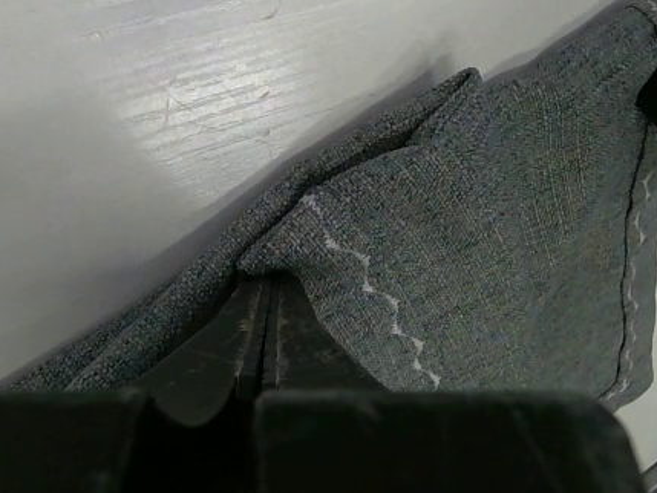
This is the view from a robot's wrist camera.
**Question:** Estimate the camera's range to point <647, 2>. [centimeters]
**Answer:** Around 17.8 cm.

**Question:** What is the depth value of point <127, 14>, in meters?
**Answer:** 0.106 m or so.

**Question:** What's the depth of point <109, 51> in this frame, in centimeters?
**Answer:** The camera is 10.7 cm from point <109, 51>.

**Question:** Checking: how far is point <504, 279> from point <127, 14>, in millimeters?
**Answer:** It comes to 138 mm.

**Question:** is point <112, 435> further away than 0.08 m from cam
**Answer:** No

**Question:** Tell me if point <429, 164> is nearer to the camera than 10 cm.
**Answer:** No

